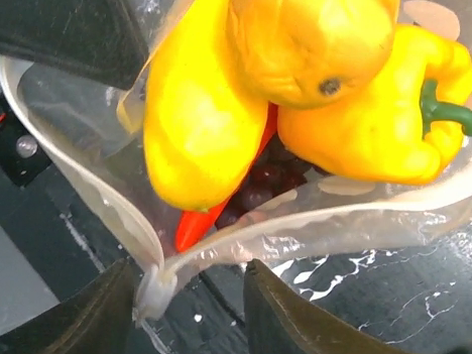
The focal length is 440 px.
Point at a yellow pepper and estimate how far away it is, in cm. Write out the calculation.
Location: (385, 136)
Opposite edges: (322, 168), (471, 63)
Span in pixels = √((471 − 322)² + (168 − 63)²) = 182 px
Physical span ≈ 7.5 cm
Depth = focal length × physical span / span in pixels = 440 × 7.5 / 182 = 18.1 cm
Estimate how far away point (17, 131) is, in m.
0.392
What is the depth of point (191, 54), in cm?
19.3
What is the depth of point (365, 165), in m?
0.183
